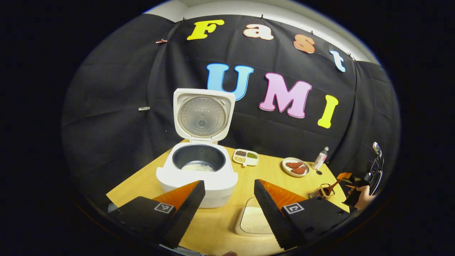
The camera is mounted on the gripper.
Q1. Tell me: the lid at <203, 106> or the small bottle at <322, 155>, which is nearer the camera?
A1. The lid is in front.

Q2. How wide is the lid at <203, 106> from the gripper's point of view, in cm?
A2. My estimate is 24.7 centimetres.

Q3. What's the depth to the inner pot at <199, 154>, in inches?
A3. 20.4 inches or so.

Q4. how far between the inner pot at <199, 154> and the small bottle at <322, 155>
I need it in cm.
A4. Straight line: 76.3 centimetres.

